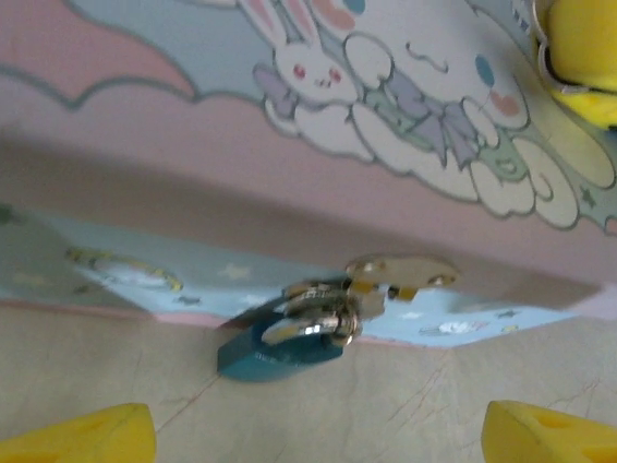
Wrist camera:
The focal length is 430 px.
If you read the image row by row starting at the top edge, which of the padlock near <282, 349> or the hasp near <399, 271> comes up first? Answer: The hasp.
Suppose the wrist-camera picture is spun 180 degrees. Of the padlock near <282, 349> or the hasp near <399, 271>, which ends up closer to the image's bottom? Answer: The hasp.
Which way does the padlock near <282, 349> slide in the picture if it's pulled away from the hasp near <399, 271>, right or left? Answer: Left.
